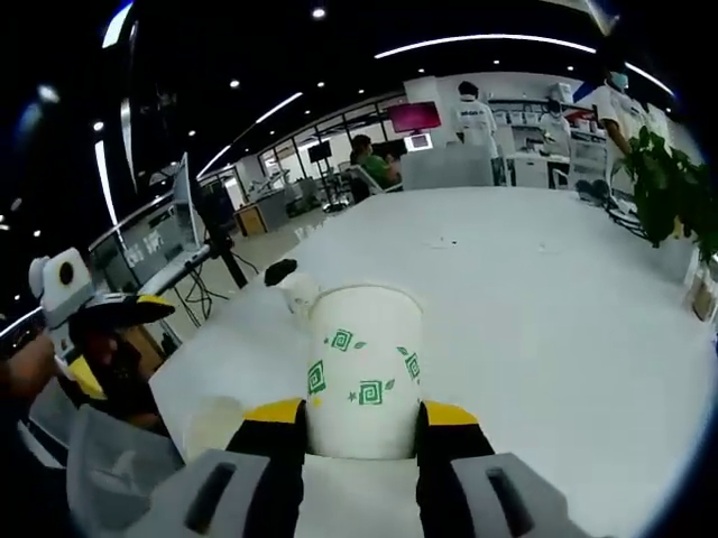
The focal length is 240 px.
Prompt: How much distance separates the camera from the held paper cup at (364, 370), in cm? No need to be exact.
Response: 10 centimetres

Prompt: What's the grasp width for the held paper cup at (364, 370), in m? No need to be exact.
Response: 0.05 metres

